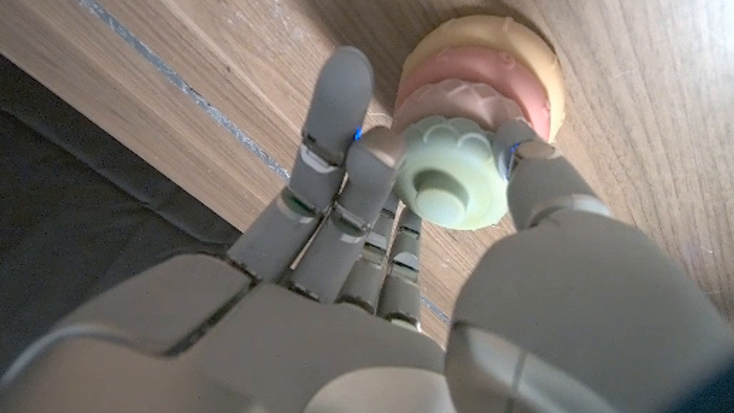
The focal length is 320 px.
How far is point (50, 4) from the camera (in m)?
0.282
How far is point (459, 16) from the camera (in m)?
0.158
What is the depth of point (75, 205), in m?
0.419
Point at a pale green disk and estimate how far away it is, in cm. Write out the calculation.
Position in the image: (453, 172)
Edges: (446, 227), (461, 120)
Size in the image = sqrt((461 - 446)^2 + (227 - 120)^2) = 108 px
Actual size ≈ 4.5 cm
Depth = focal length * actual size / size in the image = 320 * 4.5 / 108 = 13.3 cm
